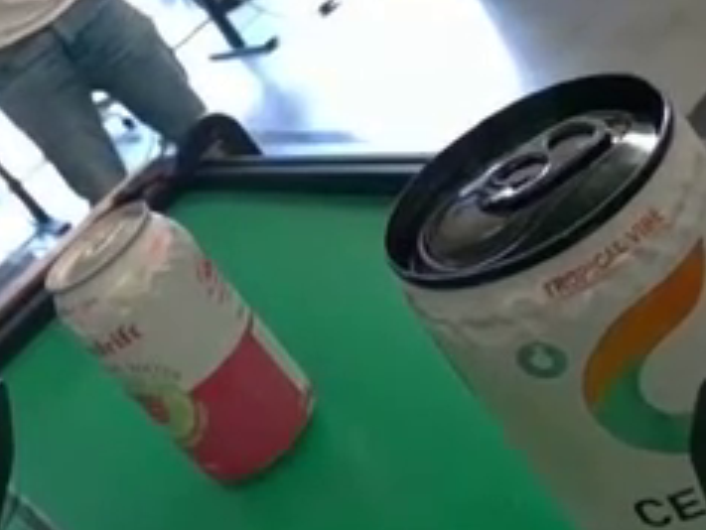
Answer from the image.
Question: Based on this photo, what's the distance between the person @ (16, 10) and point (686, 159) in cm? Number only.
Answer: 195.0

Question: Compute the depth of point (257, 212) in camera coordinates. Answer in cm. Number only.
Answer: 70.2

Question: What's the camera's distance to the person @ (16, 10) in cm? Number only.
Answer: 190.1

